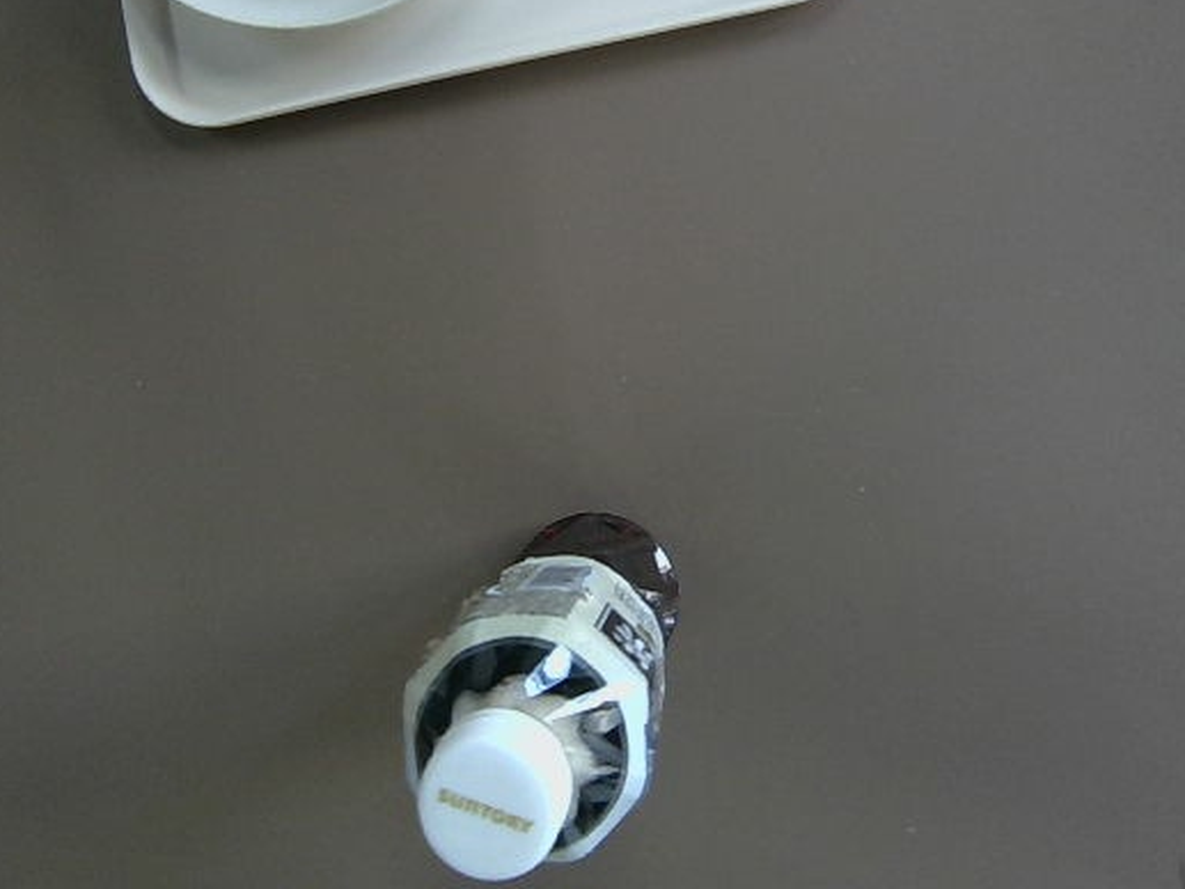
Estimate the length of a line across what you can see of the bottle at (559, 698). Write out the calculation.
Physical span ~ 6.1 cm
Edge pixels: (415, 675), (659, 715)
Span in pixels = sqrt((659 - 415)**2 + (715 - 675)**2) = 247 px
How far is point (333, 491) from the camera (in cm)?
43.9
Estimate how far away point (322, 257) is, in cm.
44.2
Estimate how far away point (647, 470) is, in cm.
42.4
